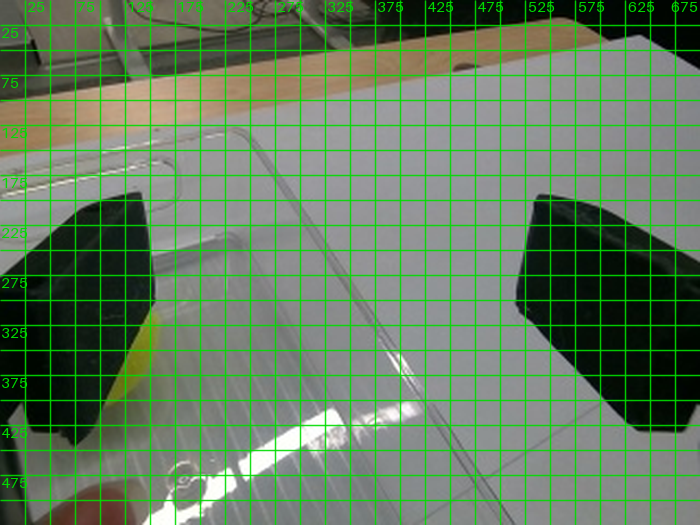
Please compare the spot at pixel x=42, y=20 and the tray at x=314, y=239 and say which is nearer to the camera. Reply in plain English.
The nearer one is the tray at x=314, y=239.
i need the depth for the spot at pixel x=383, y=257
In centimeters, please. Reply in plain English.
About 29.5 cm.
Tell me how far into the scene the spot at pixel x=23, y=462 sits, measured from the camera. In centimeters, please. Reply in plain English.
Roughly 17.9 cm.
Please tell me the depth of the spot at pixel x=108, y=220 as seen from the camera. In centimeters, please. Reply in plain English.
8.3 cm.
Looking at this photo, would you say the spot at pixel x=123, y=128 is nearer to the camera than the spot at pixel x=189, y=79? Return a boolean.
True
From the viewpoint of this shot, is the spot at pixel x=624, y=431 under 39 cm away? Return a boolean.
True
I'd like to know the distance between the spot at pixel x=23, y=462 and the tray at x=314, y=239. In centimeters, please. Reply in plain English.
14.9 cm or so.
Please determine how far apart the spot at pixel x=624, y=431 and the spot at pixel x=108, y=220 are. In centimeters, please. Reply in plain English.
Looks like 26.9 cm.
